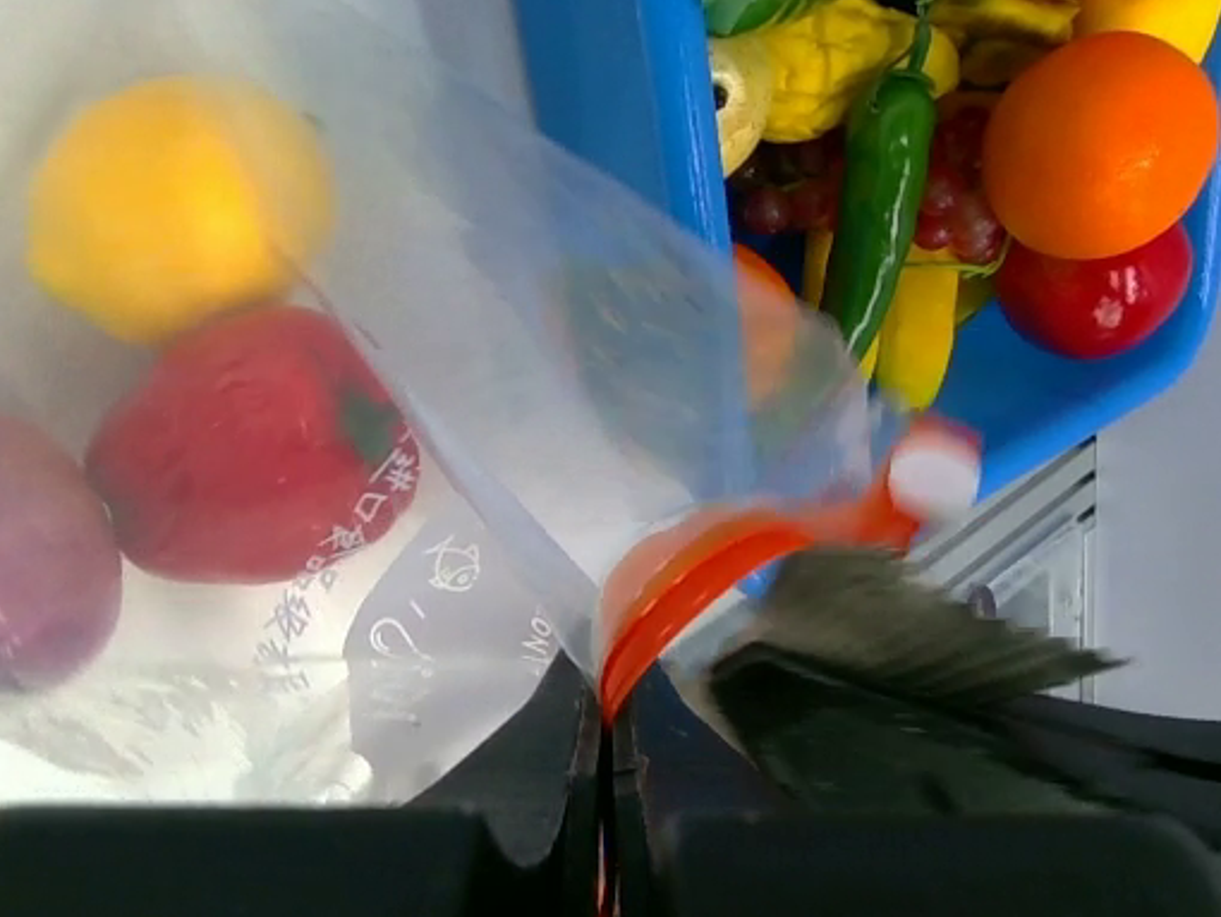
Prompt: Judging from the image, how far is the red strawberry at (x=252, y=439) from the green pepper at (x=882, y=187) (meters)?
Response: approximately 0.240 m

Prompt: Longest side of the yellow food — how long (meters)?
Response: approximately 0.094 m

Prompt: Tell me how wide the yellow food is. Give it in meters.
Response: approximately 0.066 m

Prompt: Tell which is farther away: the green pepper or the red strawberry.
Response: the green pepper

